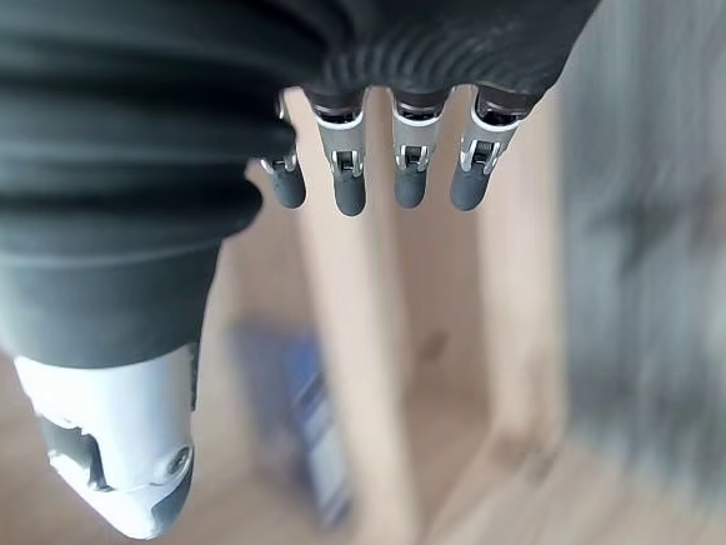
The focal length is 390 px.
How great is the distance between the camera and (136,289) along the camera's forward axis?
6.0 cm

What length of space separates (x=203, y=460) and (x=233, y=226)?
688 millimetres

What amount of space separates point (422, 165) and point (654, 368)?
66.7 centimetres

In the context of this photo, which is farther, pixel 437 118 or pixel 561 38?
pixel 437 118

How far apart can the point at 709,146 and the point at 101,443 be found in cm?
71.8

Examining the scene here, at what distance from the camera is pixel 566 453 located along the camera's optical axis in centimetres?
69.9

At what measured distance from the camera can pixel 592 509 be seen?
0.603 m

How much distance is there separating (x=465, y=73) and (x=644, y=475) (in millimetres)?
828

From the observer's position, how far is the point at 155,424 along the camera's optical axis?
75 mm

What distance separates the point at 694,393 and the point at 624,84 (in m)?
0.463

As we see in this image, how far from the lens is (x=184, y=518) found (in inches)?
22.78

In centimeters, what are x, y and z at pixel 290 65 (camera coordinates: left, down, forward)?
(1.1, -3.2, 6.2)

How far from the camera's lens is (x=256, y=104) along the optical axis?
61mm

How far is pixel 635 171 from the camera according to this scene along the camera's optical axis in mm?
612

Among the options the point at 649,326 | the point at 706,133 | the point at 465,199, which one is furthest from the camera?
the point at 649,326

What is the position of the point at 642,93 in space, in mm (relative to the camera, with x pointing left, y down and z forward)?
(-385, -247, 588)

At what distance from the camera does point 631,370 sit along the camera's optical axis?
2.197 ft

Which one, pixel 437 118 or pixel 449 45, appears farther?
pixel 437 118

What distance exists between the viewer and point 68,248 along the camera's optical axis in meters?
0.052

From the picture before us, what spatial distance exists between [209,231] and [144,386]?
0.032m

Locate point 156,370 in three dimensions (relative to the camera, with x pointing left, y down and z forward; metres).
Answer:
(0.038, 0.018, 0.070)

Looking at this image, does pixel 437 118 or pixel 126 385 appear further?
pixel 437 118

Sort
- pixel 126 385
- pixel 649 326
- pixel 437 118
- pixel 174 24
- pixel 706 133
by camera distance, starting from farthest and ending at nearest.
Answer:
pixel 649 326
pixel 706 133
pixel 437 118
pixel 126 385
pixel 174 24
